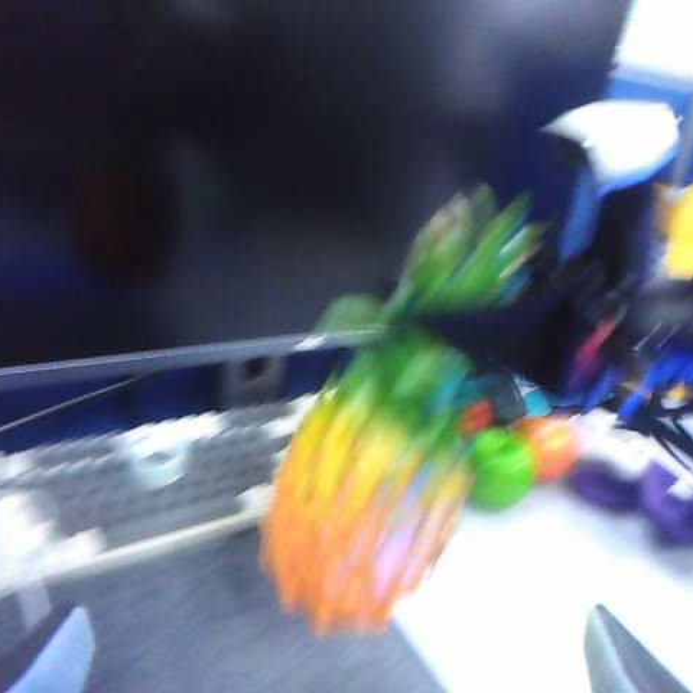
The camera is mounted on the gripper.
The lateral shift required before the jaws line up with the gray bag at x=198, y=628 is 0.135 m left.
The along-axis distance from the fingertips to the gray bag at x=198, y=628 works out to 0.251 m.
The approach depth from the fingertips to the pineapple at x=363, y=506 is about 0.172 m.
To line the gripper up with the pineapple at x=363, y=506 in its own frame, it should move 0.008 m left and 0.138 m down.
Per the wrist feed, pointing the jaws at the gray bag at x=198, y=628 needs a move down.
